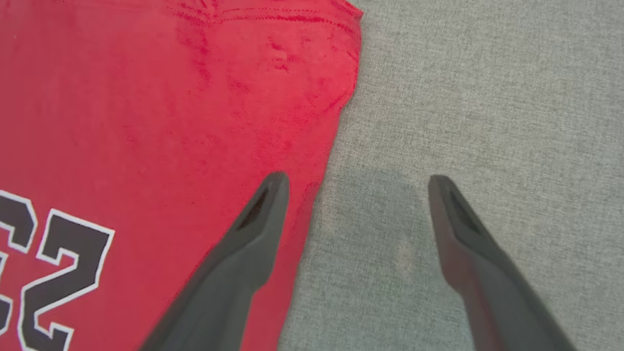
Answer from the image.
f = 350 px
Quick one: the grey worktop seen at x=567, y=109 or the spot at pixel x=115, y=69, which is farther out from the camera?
spot at pixel x=115, y=69

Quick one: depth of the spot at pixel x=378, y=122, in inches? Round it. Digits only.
7

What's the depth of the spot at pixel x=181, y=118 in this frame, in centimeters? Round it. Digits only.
20

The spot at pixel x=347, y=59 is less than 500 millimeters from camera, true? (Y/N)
Y

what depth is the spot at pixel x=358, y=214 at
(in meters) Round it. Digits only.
0.18

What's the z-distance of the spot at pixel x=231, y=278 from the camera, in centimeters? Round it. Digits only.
7

